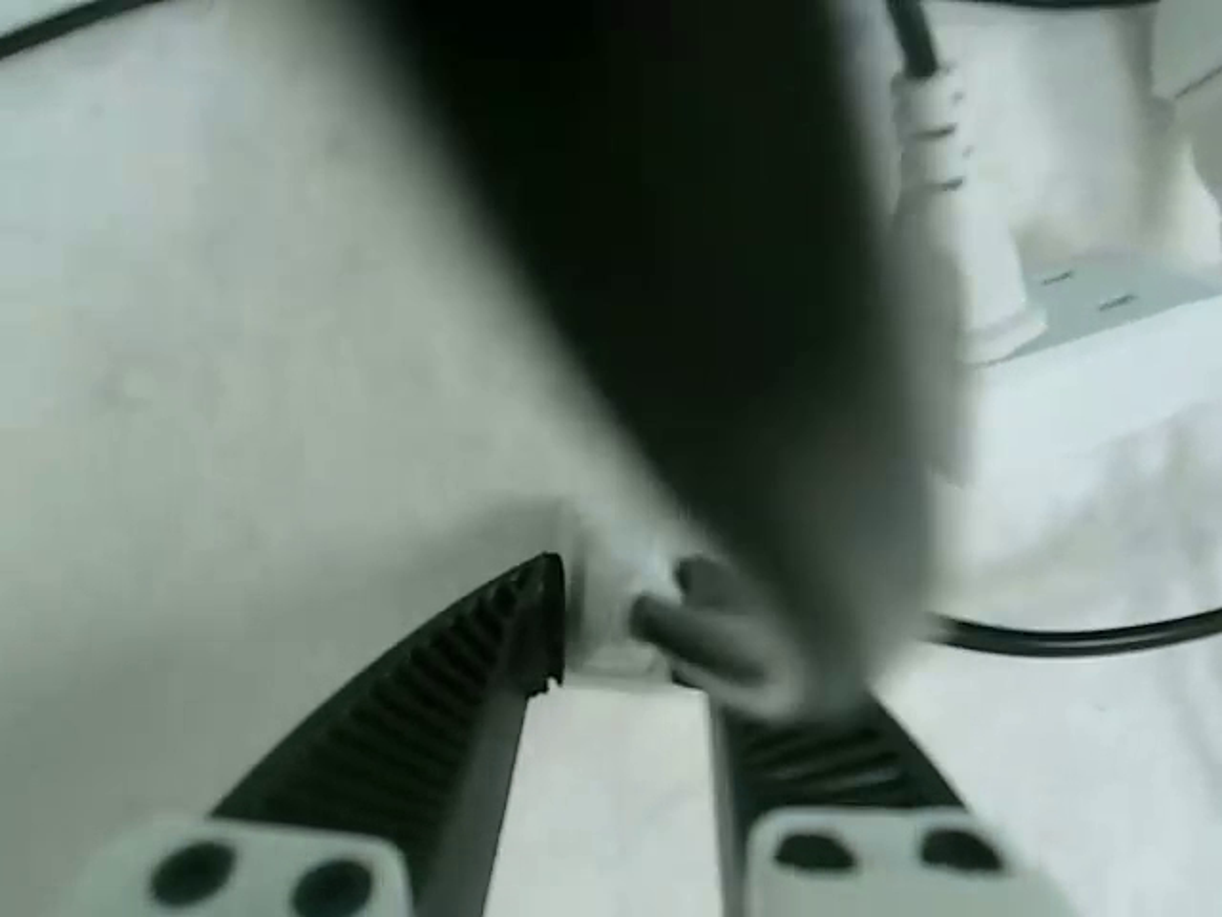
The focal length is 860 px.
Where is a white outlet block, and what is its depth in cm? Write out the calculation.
Location: (1127, 354)
Edge pixels: (1049, 269), (1106, 441)
Size in pixels = sqrt((1106 - 1049)^2 + (441 - 269)^2) = 181 px
Actual size: about 3.0 cm
Depth = focal length * actual size / size in pixels = 860 * 3.0 / 181 = 14.3 cm
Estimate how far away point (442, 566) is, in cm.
13.7
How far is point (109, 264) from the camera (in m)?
0.130
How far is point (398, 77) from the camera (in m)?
0.136
